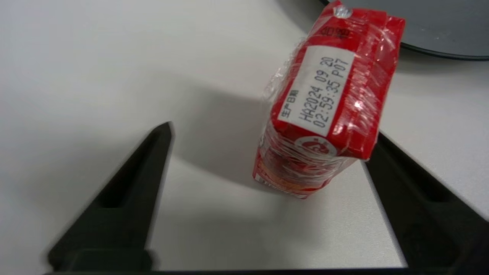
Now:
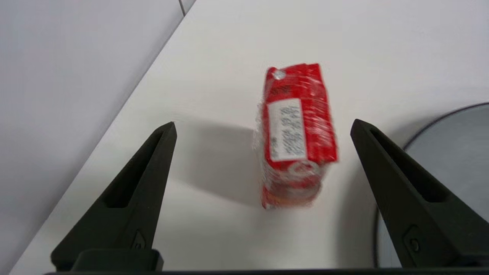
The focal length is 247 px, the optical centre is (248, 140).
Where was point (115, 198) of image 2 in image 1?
on the gripper
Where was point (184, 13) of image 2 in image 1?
out of view
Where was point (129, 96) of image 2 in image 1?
out of view
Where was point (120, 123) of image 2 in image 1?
out of view
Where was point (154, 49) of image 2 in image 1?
out of view
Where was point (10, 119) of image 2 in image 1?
out of view
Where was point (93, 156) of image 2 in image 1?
out of view
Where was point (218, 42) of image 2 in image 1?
out of view
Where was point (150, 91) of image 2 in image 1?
out of view
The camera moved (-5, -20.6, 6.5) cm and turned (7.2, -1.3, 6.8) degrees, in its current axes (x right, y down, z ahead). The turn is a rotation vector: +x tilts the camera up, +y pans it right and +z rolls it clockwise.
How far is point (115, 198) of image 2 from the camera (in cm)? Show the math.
Same point in image 1: it moves with the camera, so can't triangulate
Depth ≈ 8.2 cm
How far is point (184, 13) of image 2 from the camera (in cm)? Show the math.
Same point in image 1: out of view, so can't triangulate
Depth ≈ 28.2 cm
